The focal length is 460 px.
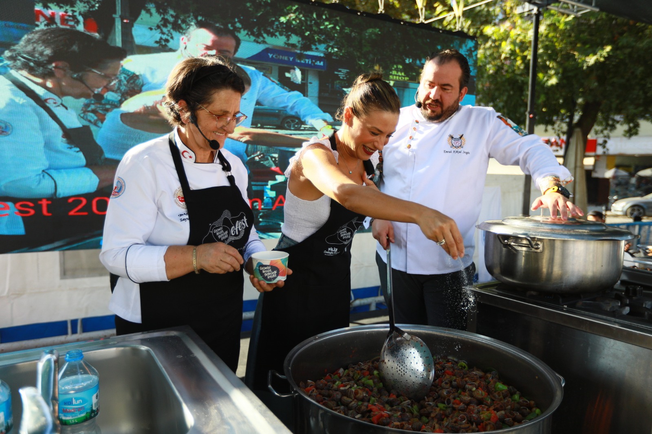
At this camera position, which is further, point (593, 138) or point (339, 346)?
point (593, 138)

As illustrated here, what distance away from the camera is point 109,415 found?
1185mm

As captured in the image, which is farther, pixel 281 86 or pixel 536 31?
pixel 536 31

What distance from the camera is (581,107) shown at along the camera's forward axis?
30.6 feet

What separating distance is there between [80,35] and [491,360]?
3112mm

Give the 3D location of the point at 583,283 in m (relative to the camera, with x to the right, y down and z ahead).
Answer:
(0.89, 0.23, 1.58)

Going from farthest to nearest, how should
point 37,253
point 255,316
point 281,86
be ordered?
point 281,86 > point 37,253 > point 255,316

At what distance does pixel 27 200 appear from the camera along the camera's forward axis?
9.77ft

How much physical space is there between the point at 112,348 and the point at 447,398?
3.19 ft

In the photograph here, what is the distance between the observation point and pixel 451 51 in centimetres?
217

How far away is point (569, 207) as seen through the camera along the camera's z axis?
1.70 m

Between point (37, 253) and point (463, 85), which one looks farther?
point (37, 253)

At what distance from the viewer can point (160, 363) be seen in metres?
1.15

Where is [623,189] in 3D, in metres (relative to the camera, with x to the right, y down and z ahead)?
(12.55, -1.14, 19.25)

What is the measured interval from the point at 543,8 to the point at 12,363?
572 centimetres

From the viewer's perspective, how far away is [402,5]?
7398 millimetres

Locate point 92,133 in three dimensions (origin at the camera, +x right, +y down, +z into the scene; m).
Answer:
(-1.60, -0.58, 3.14)

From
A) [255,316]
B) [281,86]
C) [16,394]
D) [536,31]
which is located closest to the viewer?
[16,394]

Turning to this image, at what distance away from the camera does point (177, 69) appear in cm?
164

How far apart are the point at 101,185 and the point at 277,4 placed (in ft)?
6.37

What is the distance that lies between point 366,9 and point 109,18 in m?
5.22

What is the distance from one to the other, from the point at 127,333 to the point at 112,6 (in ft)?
8.15

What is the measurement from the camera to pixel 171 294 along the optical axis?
161cm
